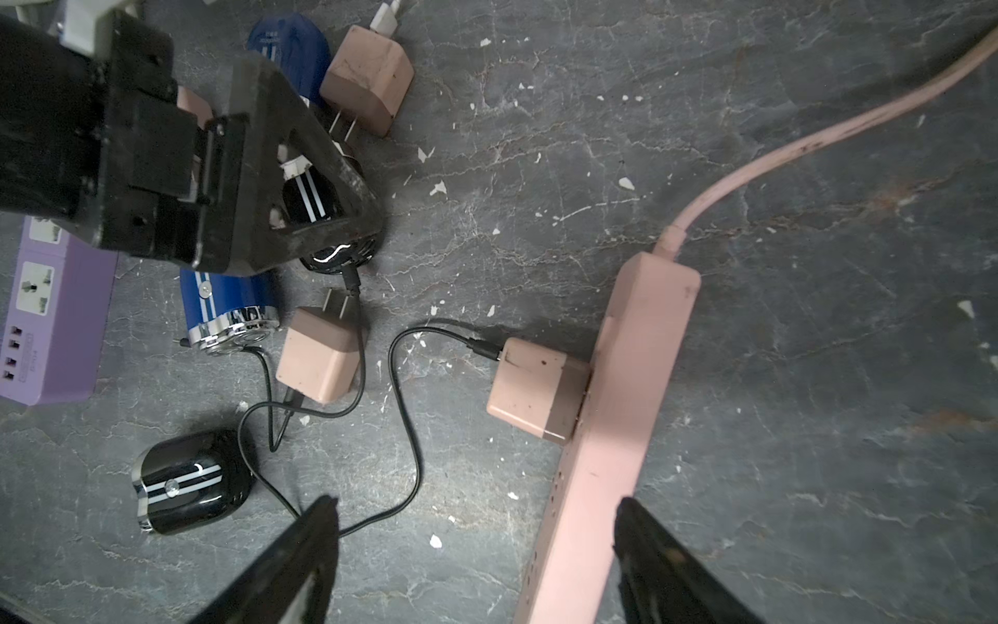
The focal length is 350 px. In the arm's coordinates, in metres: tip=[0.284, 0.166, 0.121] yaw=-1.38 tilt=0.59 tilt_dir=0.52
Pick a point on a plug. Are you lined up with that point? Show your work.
Plug: pixel (542, 380)
Where the gripper would land: (519, 434)
Offset right in the picture ≈ 0.012 m
Offset up in the picture ≈ 0.026 m
Picture right, in the arm's axes = (cos(yaw), sin(yaw)) = (cos(-1.38), sin(-1.38)) = (0.190, -0.982)
Picture up, in the arm's axes = (-sin(yaw), cos(yaw)) = (0.982, 0.190)
Move = offset right * picture right + offset up * picture up = 0.012 * (0.190, -0.982) + 0.026 * (0.982, 0.190) = (0.028, -0.007) m
Goal = tip + move = (0.284, 0.166) + (0.028, -0.007) = (0.312, 0.159) m
Length of the move = sqrt(0.028^2 + (-0.007)^2) = 0.029 m
Lined up (within 0.02 m)? 0.029 >= 0.02, so no
